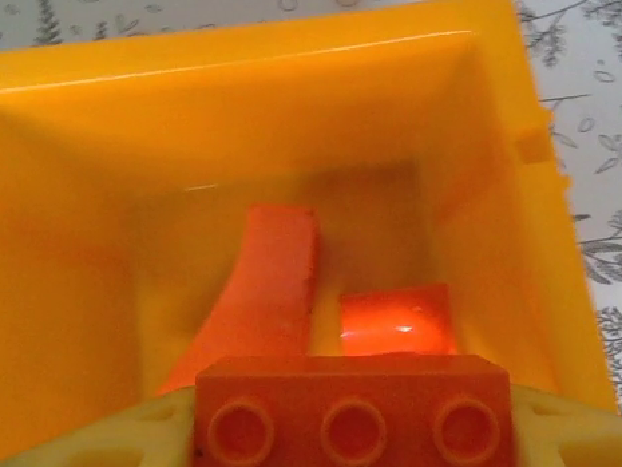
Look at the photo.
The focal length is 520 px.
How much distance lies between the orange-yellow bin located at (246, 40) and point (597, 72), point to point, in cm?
14.2 centimeters
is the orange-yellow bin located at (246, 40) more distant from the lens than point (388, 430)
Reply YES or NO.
YES
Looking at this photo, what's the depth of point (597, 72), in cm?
18.2 centimeters
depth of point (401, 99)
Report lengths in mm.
129 millimeters
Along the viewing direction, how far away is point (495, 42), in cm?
10.3 centimeters
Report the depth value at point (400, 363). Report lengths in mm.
78 millimeters
